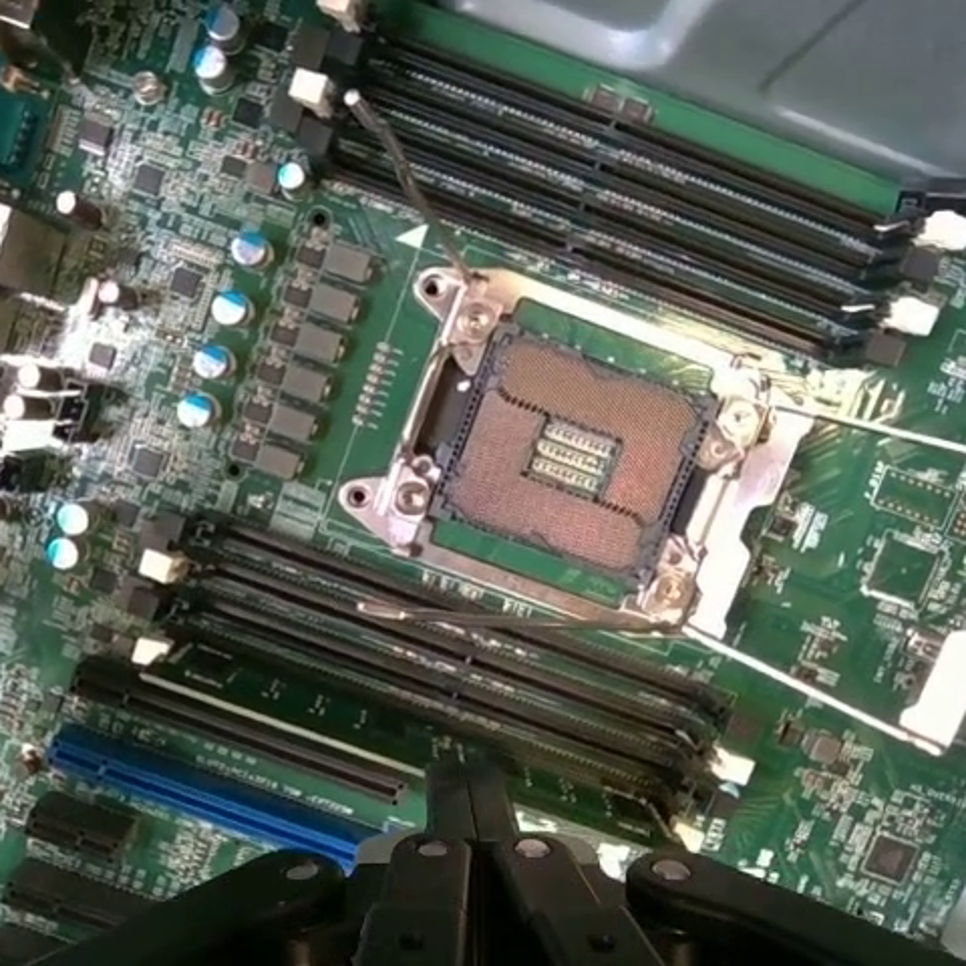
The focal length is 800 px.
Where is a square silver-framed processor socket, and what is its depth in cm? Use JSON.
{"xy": [568, 453], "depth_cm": 20.2}
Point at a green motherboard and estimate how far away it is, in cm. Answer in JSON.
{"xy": [890, 584], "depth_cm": 20.5}
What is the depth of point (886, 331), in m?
0.187
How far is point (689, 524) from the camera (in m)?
0.199
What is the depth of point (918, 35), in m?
0.144
